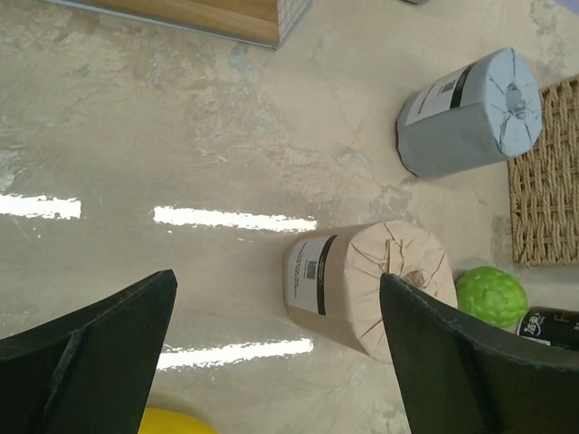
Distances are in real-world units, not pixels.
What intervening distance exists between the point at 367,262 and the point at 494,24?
515 mm

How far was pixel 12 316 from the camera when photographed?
239mm

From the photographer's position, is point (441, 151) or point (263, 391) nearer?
point (263, 391)

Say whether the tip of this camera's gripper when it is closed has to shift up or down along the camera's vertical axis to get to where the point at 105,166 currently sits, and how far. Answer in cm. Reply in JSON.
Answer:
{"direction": "up", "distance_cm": 6.6}

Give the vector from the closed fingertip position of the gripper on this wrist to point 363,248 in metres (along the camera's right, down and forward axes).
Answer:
(0.055, -0.005, 0.095)

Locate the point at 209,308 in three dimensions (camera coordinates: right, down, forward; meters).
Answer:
(-0.073, 0.076, 0.300)

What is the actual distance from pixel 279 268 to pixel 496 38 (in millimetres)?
504

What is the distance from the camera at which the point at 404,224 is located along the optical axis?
0.26m

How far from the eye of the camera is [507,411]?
6.1cm

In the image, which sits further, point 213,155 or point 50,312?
point 213,155

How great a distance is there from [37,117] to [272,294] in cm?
23.4

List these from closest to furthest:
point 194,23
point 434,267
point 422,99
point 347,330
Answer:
point 347,330
point 434,267
point 194,23
point 422,99

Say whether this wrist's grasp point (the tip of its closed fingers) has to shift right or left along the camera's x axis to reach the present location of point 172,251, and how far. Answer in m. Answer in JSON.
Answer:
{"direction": "left", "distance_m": 0.093}

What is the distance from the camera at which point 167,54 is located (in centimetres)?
30.5

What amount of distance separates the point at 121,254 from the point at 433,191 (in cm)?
35.7

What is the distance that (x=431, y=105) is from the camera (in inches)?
14.67

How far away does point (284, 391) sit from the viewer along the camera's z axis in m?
0.32

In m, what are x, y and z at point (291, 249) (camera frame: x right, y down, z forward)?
(-0.003, 0.027, 0.326)

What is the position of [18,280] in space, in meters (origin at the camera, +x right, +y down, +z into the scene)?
(-0.192, 0.042, 0.242)

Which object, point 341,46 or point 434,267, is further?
point 341,46

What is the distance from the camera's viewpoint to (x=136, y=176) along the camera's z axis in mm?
283

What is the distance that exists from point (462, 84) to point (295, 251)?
234 millimetres

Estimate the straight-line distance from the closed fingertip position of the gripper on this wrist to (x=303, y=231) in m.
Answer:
0.20

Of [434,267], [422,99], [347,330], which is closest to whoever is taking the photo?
[347,330]

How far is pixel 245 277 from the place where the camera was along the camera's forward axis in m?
0.32

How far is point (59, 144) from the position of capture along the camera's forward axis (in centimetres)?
26.1

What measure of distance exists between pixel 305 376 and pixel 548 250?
367mm
